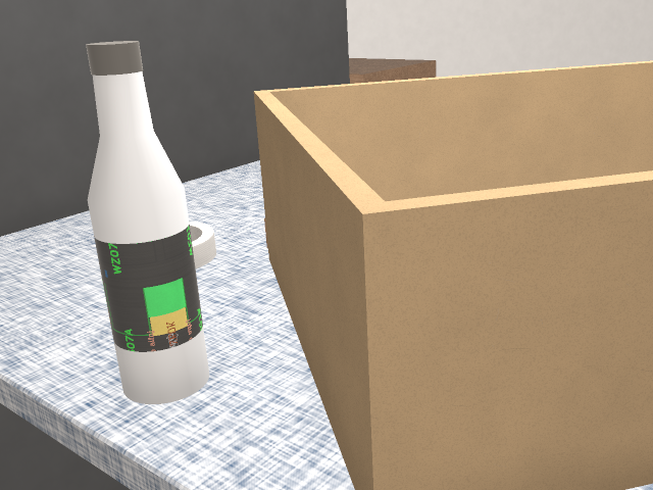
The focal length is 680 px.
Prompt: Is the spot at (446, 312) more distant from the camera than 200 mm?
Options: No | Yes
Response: Yes

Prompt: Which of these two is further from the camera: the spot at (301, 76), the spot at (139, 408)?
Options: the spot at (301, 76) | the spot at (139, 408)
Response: the spot at (301, 76)

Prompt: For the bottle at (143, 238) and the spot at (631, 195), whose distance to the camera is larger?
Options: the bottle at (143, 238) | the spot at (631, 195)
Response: the bottle at (143, 238)

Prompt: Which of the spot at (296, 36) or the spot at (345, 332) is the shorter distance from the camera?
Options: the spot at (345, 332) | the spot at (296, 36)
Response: the spot at (345, 332)

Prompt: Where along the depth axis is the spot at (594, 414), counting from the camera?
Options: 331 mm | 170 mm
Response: 331 mm

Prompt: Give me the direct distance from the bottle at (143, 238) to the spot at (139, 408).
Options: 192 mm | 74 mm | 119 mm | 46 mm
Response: 119 mm

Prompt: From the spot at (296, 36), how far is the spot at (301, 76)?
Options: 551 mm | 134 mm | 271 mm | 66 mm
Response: 66 mm

